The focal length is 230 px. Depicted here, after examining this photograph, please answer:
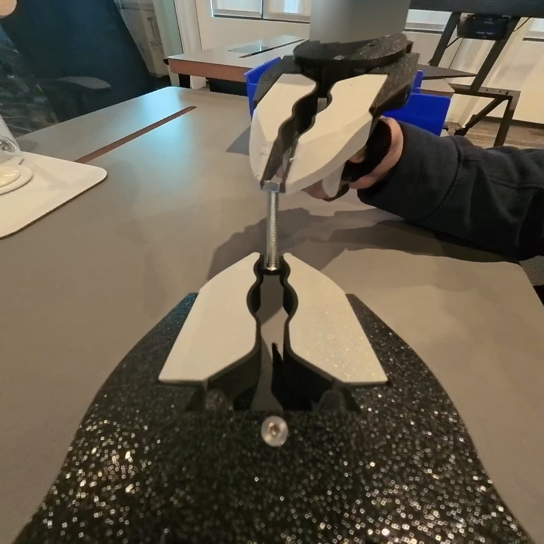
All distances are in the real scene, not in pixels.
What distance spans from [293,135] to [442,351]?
0.622 feet

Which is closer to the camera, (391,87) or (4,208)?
(391,87)

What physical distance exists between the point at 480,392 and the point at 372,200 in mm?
183

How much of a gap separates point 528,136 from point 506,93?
1.230 metres

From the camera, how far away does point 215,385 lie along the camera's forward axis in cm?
6.4

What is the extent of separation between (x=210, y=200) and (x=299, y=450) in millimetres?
296

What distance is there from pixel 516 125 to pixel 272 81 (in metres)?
4.461

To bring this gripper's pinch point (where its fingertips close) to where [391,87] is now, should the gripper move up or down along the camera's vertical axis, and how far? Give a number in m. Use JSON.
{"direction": "up", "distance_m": 0.089}

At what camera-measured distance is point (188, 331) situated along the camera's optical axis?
0.256 feet

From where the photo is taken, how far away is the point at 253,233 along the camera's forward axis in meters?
0.259

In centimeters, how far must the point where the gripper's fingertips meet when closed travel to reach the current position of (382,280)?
13.3

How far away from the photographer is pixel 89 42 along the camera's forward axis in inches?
33.73

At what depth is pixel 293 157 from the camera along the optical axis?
106 millimetres

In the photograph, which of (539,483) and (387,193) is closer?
(539,483)

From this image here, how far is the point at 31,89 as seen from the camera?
2.309 metres

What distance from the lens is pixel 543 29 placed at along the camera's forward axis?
2.331 m

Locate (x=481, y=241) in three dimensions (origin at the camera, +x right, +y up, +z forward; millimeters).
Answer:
(219, 32, 238)

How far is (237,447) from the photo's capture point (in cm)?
4.7

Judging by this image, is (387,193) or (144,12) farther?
(144,12)

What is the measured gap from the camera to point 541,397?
0.158 meters

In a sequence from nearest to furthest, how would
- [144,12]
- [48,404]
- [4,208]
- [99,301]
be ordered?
[48,404]
[99,301]
[4,208]
[144,12]

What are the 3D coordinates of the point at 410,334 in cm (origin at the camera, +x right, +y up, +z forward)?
(11.3, -5.1, 18.5)

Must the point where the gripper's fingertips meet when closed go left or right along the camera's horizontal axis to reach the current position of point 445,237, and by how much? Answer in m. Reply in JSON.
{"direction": "right", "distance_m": 0.204}

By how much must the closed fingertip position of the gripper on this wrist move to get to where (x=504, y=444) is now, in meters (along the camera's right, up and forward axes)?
(0.142, -0.114, -0.005)

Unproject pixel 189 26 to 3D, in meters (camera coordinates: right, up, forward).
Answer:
(-1.110, 3.302, 3.066)

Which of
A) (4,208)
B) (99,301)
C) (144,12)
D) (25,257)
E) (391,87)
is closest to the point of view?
(391,87)

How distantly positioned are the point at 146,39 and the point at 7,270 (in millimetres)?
4272
